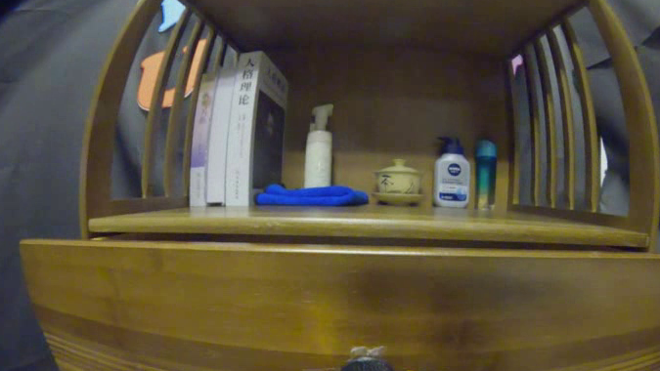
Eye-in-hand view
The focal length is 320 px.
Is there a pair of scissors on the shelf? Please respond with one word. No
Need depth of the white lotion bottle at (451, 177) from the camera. 520mm.
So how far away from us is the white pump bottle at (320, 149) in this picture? 540mm.
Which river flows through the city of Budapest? The Danube flows through Budapest.
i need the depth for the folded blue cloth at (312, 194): 439mm.
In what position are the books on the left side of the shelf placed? Standing upright
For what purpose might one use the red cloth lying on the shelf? The cloth lying on the shelf is blue rather than red, and it might be used for wiping or drying.
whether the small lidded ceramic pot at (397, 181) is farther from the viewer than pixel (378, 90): No.
